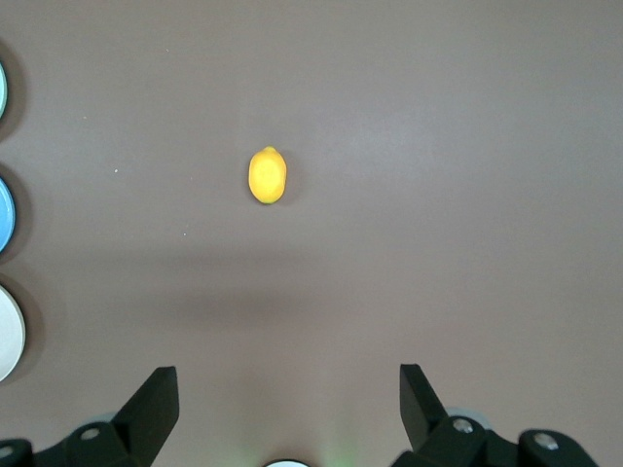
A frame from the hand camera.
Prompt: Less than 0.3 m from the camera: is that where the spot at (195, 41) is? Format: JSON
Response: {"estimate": false}

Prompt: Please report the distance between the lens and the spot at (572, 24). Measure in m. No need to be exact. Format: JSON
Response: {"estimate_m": 0.60}

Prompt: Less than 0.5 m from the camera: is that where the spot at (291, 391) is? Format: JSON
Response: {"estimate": false}

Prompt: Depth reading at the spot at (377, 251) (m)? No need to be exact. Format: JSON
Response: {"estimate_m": 0.66}

